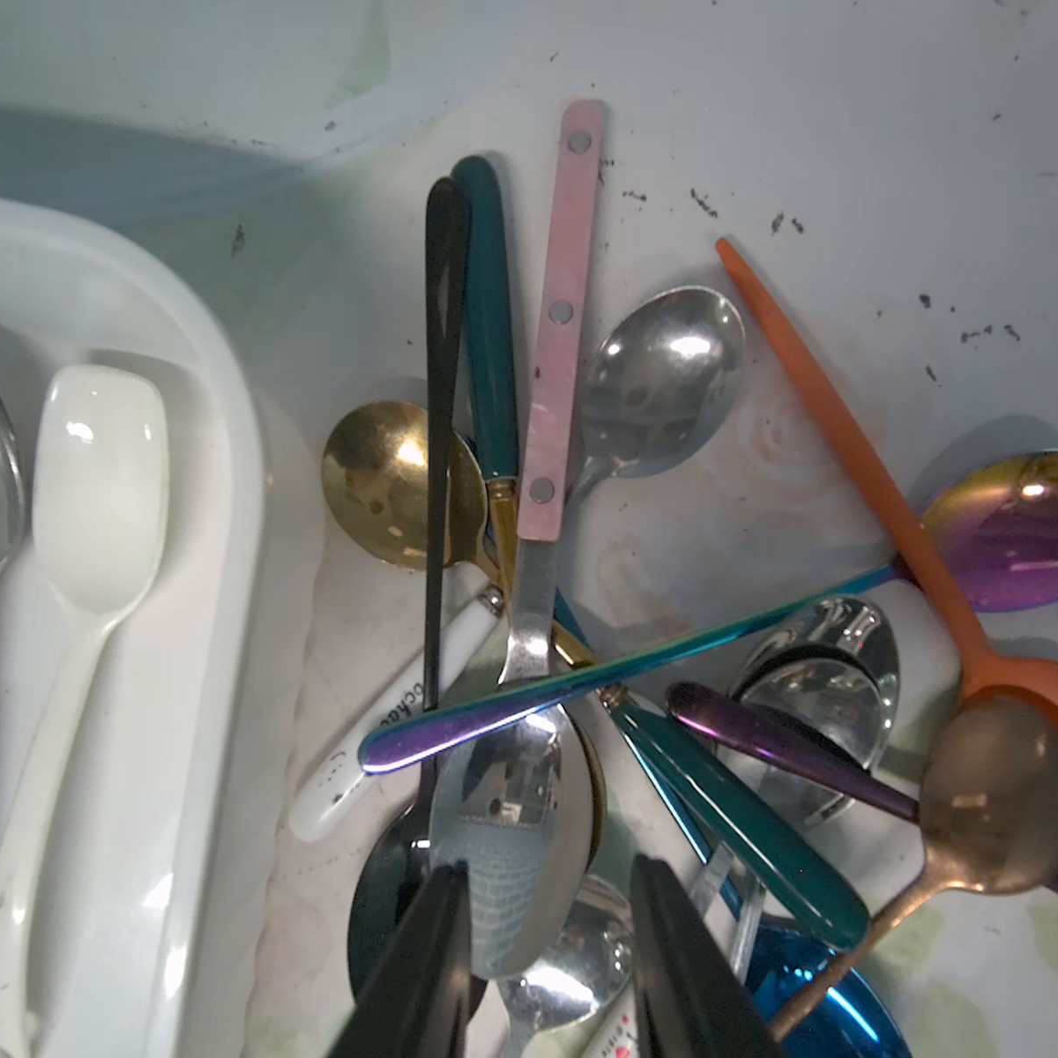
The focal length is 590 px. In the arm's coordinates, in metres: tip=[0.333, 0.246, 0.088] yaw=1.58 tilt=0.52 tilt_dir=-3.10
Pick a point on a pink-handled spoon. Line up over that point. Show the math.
Pink-handled spoon: at (562, 321)
Spot straight below the gripper: (539, 773)
Error right in the image ≈ 0.005 m
Error up in the image ≈ 0.112 m
Image right, in the arm's axes = (cos(yaw), sin(yaw)) = (cos(1.58), sin(1.58)) = (-0.009, 1.000)
Image up, in the arm's axes = (-sin(yaw), cos(yaw)) = (-1.000, -0.009)
Move = error right × image right + error up × image up = 0.005 × (-0.009, 1.000) + 0.112 × (-1.000, -0.009) = (-0.112, 0.004) m
Target = tip + move = (0.333, 0.246) + (-0.112, 0.004) = (0.221, 0.250) m
Distance to move = √((-0.112)² + 0.004²) = 0.112 m
Lined up before the move (within 0.02 m)? 0.112 ≥ 0.02, so no
